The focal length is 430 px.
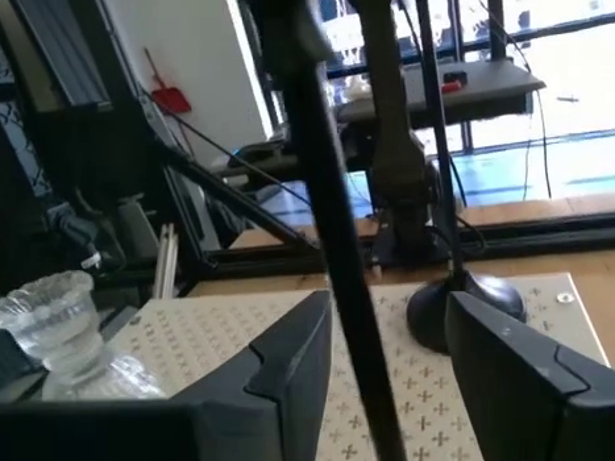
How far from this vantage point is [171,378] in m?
0.27

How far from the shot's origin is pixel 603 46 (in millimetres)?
2883

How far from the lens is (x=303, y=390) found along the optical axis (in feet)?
0.23

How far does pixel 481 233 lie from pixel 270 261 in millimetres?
337

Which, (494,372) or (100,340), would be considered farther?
(100,340)

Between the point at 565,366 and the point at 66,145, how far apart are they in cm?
173.4

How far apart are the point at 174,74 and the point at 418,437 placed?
150.11 inches

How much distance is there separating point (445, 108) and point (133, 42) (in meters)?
3.34

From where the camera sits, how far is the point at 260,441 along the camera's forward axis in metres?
0.05

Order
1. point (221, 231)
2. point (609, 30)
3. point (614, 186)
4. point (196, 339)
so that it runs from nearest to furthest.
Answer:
point (196, 339) → point (221, 231) → point (614, 186) → point (609, 30)

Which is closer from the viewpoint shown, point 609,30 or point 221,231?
point 221,231

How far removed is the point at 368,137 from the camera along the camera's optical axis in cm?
99.7

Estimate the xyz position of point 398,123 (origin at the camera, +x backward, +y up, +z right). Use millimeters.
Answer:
(-525, 134, 114)

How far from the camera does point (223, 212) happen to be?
177.5 centimetres

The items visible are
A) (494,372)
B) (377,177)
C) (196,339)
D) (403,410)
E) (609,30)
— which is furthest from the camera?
(609,30)

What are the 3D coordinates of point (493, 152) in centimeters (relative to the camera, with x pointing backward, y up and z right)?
(-330.0, 63.4, 149.9)

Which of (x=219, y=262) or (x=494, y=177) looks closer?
(x=219, y=262)

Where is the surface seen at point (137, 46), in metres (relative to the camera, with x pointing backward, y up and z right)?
(-3.537, 1.454, -1.329)

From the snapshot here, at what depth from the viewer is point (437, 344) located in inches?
8.83

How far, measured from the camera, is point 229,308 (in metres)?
0.33

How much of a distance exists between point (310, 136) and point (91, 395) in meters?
0.21

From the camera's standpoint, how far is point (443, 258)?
1.882 feet

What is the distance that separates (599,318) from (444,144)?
0.35m
